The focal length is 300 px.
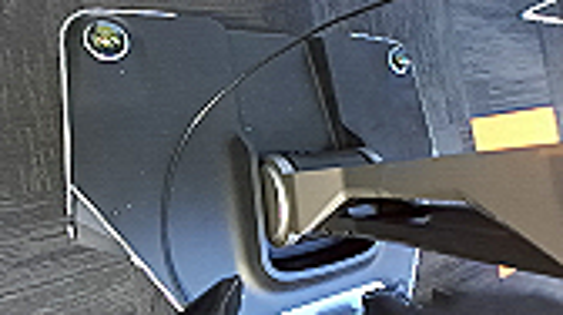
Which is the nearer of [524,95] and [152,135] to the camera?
[152,135]

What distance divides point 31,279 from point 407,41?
4.133ft

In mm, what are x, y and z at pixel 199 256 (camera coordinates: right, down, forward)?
(-114, 133, 439)

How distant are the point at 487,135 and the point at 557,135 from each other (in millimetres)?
538

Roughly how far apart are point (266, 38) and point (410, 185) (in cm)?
45.8

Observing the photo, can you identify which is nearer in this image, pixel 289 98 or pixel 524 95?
pixel 289 98

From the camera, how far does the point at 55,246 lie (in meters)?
0.609

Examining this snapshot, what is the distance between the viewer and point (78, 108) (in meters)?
0.406

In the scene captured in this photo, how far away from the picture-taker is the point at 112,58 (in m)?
0.423

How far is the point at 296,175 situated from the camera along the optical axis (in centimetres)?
36.9

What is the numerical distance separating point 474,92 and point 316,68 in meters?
0.930

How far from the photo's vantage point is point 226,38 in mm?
502

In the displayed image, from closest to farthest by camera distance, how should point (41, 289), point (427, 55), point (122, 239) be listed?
point (122, 239) → point (41, 289) → point (427, 55)

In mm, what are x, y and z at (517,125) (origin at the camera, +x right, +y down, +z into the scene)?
(1041, -174, 1292)

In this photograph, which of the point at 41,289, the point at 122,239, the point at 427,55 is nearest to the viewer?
the point at 122,239

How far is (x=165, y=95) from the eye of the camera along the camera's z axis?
1.506 feet

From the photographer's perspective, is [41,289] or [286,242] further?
[41,289]

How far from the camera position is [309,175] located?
346 mm

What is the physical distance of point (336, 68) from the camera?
2.034 feet

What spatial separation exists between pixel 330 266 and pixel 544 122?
1517 mm

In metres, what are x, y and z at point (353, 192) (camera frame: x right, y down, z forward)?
(0.074, 0.026, 0.293)

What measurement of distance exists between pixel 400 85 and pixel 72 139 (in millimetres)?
635

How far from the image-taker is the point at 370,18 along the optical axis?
1011mm
